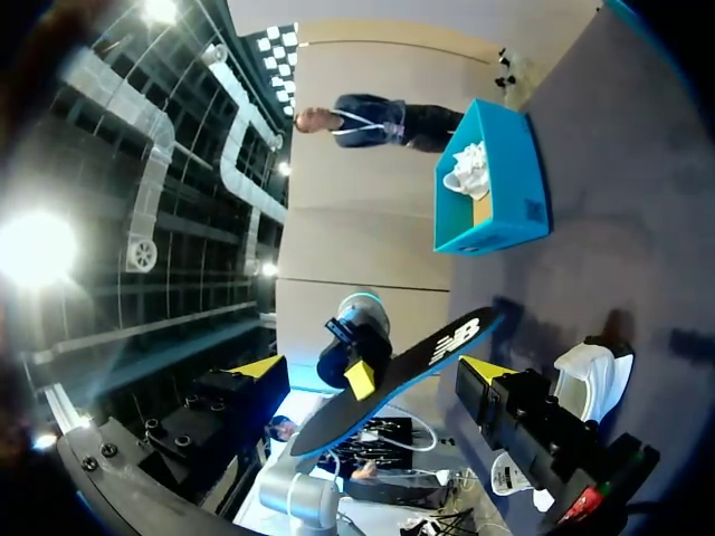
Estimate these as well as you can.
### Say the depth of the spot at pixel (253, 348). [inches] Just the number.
216.6

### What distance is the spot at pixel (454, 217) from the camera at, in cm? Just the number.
72.1

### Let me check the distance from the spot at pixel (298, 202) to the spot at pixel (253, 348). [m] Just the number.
5.095

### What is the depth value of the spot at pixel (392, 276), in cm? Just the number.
192.3

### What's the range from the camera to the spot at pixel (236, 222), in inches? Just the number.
192.0

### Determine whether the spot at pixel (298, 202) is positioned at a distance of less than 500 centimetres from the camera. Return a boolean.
True

